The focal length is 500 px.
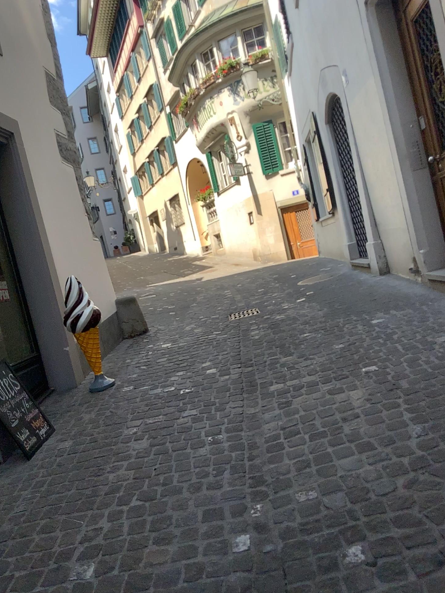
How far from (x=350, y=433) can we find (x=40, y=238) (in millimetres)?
3134

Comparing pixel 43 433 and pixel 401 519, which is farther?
pixel 43 433

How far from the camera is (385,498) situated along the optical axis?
74.3 inches

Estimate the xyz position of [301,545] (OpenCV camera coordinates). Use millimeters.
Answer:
(284, 892, 1781)

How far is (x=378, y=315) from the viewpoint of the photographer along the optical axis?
168 inches

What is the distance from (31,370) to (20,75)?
9.28 feet

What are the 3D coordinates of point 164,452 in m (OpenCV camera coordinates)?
(-0.32, 0.85, 2.72)

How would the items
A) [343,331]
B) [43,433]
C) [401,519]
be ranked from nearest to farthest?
1. [401,519]
2. [43,433]
3. [343,331]

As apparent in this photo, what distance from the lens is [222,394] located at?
3.37m

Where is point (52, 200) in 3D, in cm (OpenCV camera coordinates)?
(-167, -94, 487)

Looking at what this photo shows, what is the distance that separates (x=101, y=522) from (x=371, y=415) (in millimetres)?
1394

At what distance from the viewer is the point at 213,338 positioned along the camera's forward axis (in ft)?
16.2

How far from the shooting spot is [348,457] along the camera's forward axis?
2.23m

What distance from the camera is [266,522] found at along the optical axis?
77.2 inches

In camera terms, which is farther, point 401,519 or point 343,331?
point 343,331

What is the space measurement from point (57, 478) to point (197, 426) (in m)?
0.82

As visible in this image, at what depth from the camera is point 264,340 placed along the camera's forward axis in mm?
4419

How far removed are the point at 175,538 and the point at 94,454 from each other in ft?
3.50

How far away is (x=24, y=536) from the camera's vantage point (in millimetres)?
2232

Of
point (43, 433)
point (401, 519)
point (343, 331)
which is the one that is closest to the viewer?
point (401, 519)

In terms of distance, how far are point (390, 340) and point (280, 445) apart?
1.42m

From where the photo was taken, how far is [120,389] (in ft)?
13.1
